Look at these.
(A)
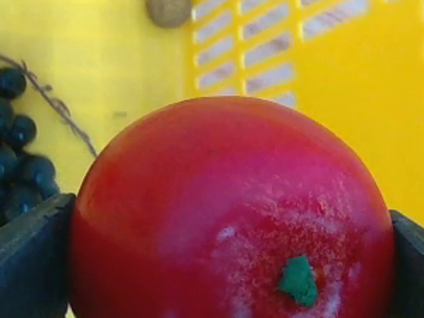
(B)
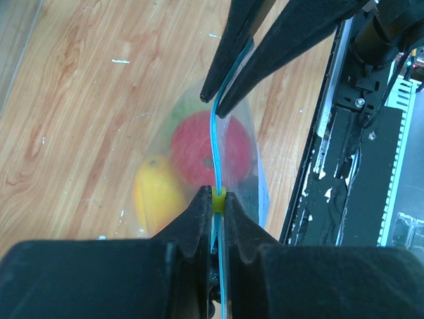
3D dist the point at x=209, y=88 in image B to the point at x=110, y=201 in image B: 293 millimetres.
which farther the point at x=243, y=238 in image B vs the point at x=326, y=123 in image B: The point at x=326, y=123 in image B.
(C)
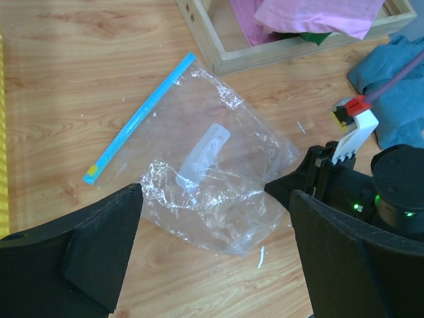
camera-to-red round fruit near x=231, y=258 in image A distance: 101 millimetres.
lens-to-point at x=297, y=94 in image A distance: 257 millimetres.
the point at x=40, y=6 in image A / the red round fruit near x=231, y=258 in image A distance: 254 millimetres.
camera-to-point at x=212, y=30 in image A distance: 322 millimetres.
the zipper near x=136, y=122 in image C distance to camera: 394 millimetres.
